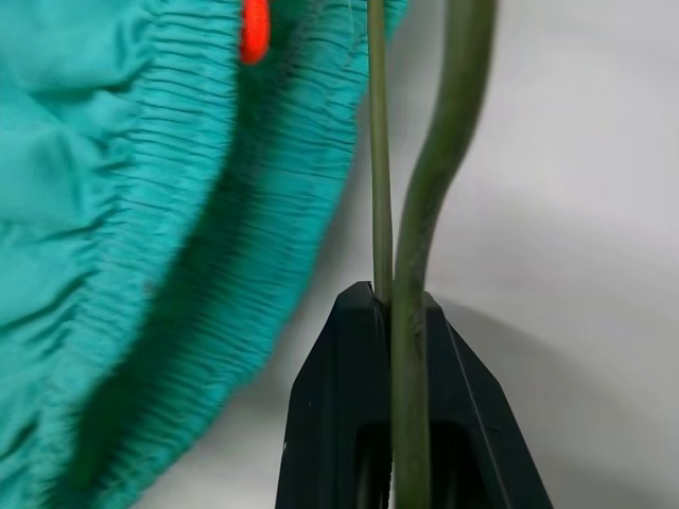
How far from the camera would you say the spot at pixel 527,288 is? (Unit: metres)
About 0.121 m.
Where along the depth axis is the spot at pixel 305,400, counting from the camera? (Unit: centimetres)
About 6.3 cm.
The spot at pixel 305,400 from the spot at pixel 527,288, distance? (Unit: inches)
About 3.3 in.
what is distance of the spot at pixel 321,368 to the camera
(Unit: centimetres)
About 6.7 cm.
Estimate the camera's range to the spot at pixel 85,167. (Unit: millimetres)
About 86 mm.
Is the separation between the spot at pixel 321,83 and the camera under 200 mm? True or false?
True.
